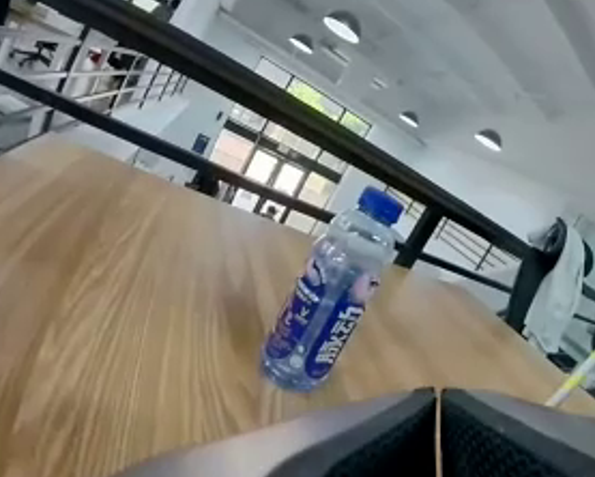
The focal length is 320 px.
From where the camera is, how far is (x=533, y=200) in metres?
4.73

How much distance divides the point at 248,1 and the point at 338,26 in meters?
3.22

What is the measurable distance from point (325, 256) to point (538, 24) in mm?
4870

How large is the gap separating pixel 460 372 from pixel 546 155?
6167 millimetres

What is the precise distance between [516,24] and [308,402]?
5116mm

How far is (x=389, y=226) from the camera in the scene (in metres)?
0.28

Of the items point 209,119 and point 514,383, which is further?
point 209,119

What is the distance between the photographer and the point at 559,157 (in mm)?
4390

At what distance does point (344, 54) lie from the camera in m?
6.65

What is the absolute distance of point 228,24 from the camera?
20.336ft

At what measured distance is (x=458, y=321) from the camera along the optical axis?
2.300 ft

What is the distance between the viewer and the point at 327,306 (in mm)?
282

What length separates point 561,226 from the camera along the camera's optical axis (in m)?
0.90

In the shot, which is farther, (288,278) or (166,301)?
(288,278)

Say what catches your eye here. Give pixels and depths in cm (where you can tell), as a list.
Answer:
- straw (572, 379)
- bottle (321, 297): 28.2 cm

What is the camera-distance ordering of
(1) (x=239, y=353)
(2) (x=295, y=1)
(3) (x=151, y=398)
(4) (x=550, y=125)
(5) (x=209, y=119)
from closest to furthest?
(3) (x=151, y=398) → (1) (x=239, y=353) → (4) (x=550, y=125) → (2) (x=295, y=1) → (5) (x=209, y=119)

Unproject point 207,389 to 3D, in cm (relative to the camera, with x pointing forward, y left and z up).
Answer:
(29.2, 8.6, -13.2)

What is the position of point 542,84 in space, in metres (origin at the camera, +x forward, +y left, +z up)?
(3.954, -3.787, 2.661)
